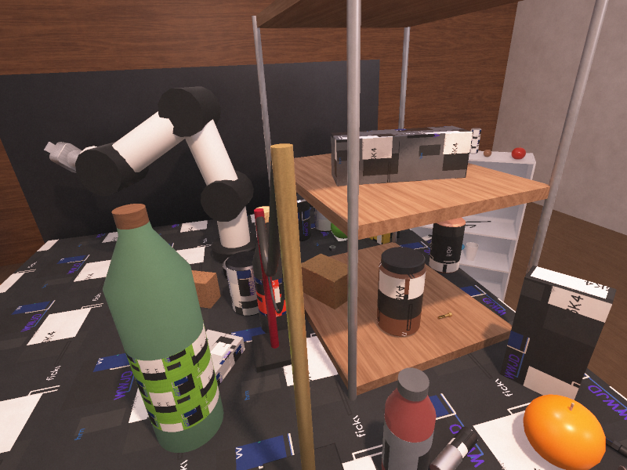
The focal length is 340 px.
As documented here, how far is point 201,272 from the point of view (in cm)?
70.9

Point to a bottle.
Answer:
(162,333)

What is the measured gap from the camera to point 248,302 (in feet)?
2.138

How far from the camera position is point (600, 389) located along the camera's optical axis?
0.484 m

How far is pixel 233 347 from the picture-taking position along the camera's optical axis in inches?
21.79

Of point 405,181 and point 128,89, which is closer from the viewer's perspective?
point 405,181

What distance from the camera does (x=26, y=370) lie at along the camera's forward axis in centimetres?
56.7

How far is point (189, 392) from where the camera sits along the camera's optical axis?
0.397m

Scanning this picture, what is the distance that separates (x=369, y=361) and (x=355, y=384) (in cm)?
6.2

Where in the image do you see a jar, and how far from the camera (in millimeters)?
(400, 291), 529 millimeters

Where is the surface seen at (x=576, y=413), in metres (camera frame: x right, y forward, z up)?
(0.290, 0.376, -0.197)

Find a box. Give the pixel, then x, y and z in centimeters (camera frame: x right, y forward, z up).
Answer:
[404,155], at (13.4, 50.3, 11.8)

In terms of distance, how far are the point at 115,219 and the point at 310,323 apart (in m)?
0.400

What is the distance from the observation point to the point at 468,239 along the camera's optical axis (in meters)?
2.204

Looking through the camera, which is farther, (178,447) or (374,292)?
(374,292)

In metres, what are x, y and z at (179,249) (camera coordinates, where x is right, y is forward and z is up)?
(-0.375, 0.951, -0.040)

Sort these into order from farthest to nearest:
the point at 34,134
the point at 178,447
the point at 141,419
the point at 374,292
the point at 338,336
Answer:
the point at 34,134
the point at 374,292
the point at 338,336
the point at 141,419
the point at 178,447

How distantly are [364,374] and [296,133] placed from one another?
0.807 m

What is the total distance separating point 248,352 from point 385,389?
23.3 centimetres

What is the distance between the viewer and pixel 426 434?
1.110ft
